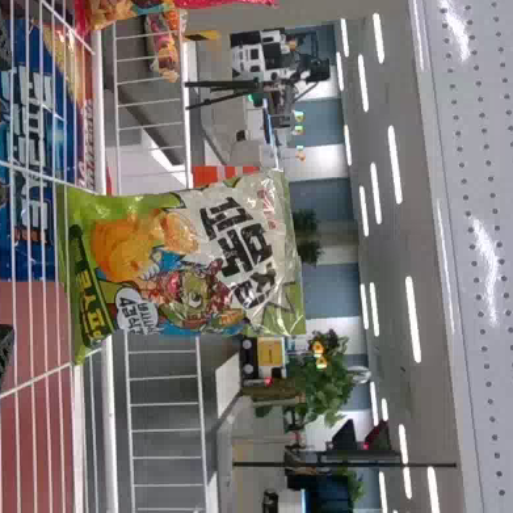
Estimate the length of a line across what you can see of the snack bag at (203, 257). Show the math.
True size ≈ 22.2 cm
Opposite edges: (60, 275), (293, 247)
Size in the image = √((293 − 60)² + (275 − 247)²) = 235 px
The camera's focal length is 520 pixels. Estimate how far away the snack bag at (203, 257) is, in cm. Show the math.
Distance from the camera = focal length × true size ÷ size in the image = 520 × 22.2 ÷ 235 = 49.1 cm
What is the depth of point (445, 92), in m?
0.513
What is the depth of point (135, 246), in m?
0.464
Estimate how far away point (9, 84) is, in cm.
51.4
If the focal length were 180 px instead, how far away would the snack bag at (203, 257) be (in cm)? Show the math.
Distance from the camera = focal length × true size ÷ size in the image = 180 × 22.2 ÷ 235 = 17.0 cm
